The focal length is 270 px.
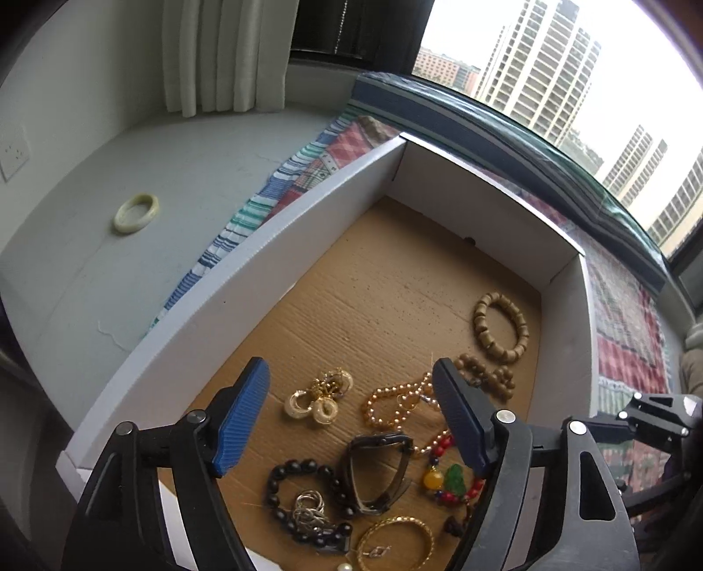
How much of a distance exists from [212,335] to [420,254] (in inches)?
9.95

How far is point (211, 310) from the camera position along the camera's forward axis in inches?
5.88

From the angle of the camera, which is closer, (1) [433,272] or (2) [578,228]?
(1) [433,272]

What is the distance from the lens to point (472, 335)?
27.5 centimetres

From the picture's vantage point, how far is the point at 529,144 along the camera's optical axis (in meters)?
0.464

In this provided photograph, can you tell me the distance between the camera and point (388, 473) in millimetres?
185

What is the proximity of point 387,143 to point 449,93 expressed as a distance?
0.437 meters

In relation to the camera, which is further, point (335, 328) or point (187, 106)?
point (187, 106)

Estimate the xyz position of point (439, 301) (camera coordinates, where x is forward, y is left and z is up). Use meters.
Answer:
(0.291, -0.100, -0.012)

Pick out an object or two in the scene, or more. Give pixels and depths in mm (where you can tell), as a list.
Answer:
- white box [273, 246]: 179 mm
- pale jade bangle [136, 214]
- wooden bead bracelet [501, 321]
- gold bangle [395, 545]
- black bead bracelet [307, 500]
- pearl strand [395, 406]

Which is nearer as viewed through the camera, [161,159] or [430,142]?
[161,159]

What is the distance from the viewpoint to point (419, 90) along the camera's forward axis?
478mm

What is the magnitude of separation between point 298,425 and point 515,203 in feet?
1.145

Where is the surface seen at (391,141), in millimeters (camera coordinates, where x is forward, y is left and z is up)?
(297, -52, 185)

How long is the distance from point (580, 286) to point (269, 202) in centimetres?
41.4

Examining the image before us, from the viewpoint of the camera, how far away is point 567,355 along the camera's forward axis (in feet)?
0.707

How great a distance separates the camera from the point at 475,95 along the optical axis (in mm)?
529

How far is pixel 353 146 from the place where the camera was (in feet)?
1.401
